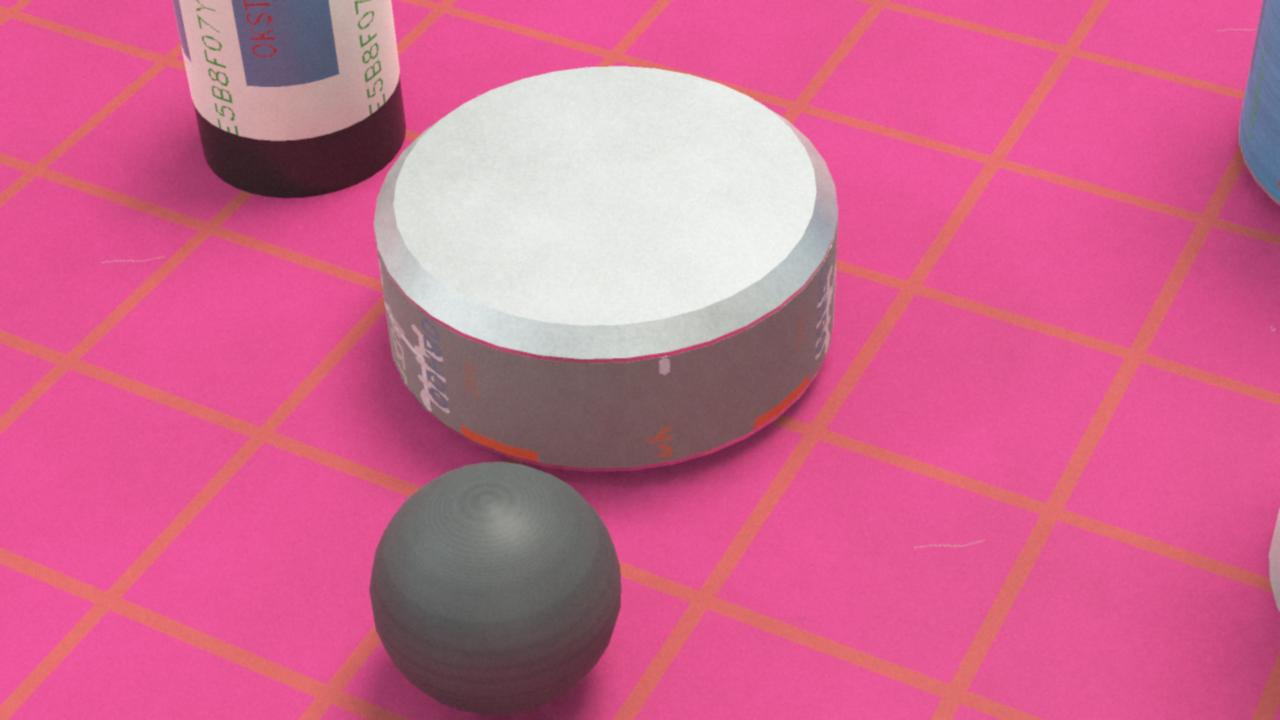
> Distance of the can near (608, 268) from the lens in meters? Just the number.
0.379
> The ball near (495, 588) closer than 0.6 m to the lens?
yes
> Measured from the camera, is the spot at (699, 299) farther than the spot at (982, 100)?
no
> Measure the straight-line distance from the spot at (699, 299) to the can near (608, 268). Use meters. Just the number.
0.018
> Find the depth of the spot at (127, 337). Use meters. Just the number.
0.423
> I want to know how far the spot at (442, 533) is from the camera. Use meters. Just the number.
0.329
